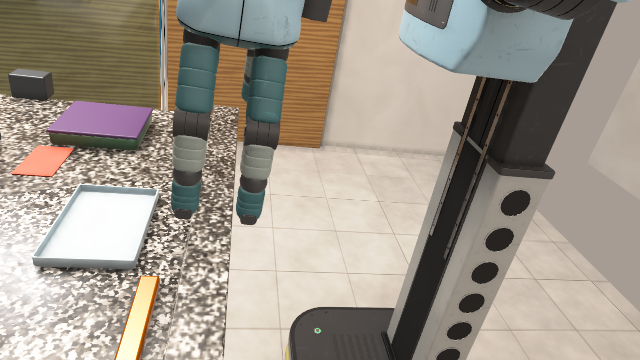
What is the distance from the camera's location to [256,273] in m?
1.764

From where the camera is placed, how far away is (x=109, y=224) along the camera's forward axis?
0.531 meters

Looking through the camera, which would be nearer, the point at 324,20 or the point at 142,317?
the point at 324,20

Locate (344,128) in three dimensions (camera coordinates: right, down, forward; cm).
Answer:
(16.3, -34.3, 292.9)

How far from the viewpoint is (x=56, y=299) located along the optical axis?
1.392 ft

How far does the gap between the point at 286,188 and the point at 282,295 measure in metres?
0.813

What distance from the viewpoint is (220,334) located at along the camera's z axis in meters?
0.395

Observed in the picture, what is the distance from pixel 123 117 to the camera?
2.452 ft

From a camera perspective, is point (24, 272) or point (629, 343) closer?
point (24, 272)

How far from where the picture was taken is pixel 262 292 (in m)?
1.677

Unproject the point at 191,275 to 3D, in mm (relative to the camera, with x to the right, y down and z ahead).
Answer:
(-133, 98, 454)

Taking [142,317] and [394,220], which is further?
[394,220]

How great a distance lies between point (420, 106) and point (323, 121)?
0.665 meters

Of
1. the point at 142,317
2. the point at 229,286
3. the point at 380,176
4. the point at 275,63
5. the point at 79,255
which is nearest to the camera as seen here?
the point at 275,63

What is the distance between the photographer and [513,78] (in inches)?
25.61

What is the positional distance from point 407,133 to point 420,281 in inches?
81.34

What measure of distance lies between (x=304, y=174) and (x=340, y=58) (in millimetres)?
755

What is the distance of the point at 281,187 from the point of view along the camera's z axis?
2.390 meters

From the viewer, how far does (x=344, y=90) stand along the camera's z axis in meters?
2.797

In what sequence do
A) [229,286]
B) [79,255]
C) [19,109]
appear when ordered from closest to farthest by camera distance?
[79,255], [19,109], [229,286]

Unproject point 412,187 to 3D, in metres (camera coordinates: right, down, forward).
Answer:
(0.555, 0.045, 2.639)

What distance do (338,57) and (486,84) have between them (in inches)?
76.58

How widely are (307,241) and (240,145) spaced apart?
101.0cm
